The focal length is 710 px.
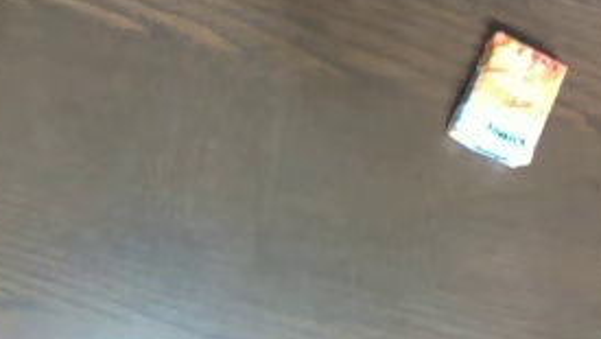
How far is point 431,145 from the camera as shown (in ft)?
1.544

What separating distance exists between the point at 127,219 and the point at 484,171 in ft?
0.766

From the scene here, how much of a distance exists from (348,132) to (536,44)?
0.146 metres

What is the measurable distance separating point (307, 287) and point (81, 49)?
21.1 centimetres

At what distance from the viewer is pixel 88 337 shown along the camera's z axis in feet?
1.460

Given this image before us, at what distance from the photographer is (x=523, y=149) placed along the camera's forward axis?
0.449 metres

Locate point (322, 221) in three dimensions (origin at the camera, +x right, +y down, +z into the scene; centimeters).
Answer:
(1.4, 3.3, 46.1)

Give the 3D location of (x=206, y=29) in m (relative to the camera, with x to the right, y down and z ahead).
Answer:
(-0.062, -0.093, 0.466)

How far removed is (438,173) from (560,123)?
0.306 feet

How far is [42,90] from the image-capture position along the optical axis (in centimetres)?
45.4

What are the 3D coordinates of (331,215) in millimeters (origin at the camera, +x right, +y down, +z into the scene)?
(20, 29, 462)

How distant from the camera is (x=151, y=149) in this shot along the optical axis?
457mm

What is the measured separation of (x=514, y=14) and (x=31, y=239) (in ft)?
1.151

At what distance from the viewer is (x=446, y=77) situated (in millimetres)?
475

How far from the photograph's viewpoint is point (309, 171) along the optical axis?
1.519 ft

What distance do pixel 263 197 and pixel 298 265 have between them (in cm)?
4.8

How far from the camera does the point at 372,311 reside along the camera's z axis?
459mm

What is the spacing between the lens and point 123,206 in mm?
453
